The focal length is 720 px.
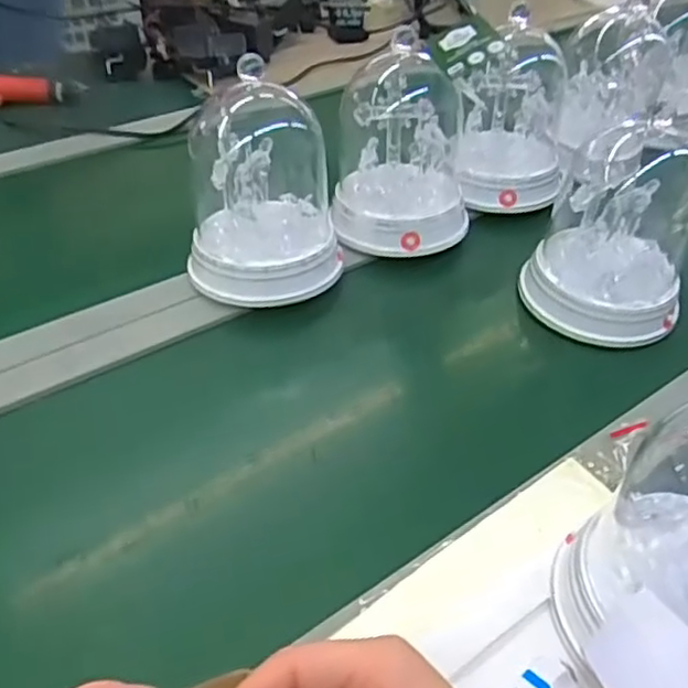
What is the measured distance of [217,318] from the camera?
0.71 m

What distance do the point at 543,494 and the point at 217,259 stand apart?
14.28 inches

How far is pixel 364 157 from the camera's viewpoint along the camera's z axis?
76.8 cm

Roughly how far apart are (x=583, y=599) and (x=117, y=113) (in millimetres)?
900

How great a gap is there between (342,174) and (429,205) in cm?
9.9

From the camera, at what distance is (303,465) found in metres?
1.04

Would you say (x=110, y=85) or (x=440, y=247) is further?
(x=110, y=85)

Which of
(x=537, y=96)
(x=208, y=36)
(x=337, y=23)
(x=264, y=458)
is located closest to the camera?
(x=537, y=96)

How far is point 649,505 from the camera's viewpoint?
18.07 inches

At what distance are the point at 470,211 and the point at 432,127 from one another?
0.396ft

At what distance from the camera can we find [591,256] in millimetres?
687

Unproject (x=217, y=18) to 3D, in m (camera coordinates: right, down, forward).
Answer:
(-0.195, -0.504, 1.120)

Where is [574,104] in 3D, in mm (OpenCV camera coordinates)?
(283, -294, 888)

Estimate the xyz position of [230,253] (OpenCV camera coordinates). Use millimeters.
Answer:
(-107, -86, 689)

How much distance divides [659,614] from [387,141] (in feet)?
1.86

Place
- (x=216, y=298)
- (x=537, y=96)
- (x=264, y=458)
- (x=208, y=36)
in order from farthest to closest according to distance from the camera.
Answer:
(x=208, y=36) > (x=264, y=458) > (x=537, y=96) > (x=216, y=298)

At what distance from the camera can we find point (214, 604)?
0.93 metres

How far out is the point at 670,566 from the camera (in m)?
0.45

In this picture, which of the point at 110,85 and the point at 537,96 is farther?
the point at 110,85

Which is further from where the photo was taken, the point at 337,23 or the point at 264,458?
the point at 337,23

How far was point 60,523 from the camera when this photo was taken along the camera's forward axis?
32.04 inches

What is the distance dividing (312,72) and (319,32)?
147mm

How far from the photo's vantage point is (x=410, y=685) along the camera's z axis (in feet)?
0.93
